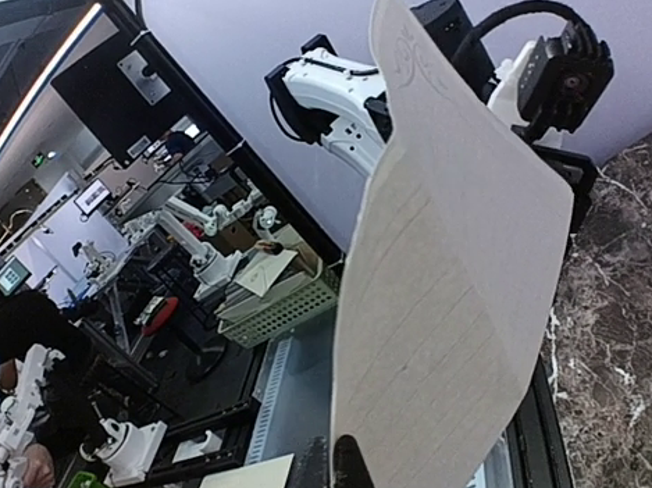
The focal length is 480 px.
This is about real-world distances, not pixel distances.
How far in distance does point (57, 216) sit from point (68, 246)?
28.5 centimetres

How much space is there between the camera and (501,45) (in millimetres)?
648

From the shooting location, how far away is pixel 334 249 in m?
0.890

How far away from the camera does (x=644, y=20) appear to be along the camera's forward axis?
582 mm

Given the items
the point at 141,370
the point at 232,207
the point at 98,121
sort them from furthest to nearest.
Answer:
the point at 141,370 → the point at 232,207 → the point at 98,121

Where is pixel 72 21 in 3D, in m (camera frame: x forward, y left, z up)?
(3.344, 2.163, 1.850)

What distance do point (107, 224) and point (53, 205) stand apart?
52.1 centimetres

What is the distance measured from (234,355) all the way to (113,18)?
2423mm

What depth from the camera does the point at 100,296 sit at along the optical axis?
3.465 metres

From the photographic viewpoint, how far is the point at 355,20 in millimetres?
665

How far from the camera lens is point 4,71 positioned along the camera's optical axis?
365.7cm

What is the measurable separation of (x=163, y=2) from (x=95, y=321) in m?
3.312

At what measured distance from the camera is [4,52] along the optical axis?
3547 mm

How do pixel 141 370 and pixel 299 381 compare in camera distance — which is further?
pixel 141 370

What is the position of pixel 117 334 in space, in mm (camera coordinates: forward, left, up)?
(3411, 1606, -714)

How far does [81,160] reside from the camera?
455.3 cm

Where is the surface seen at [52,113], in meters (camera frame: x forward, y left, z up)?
(4.532, 3.034, 1.396)

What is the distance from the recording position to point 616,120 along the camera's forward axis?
2.213 feet

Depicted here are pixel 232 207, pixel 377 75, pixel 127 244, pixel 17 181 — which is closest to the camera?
pixel 377 75

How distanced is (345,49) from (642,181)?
1.619 ft

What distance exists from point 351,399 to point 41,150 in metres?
5.682

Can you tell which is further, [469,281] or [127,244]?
[127,244]

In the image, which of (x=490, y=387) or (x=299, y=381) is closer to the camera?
(x=490, y=387)
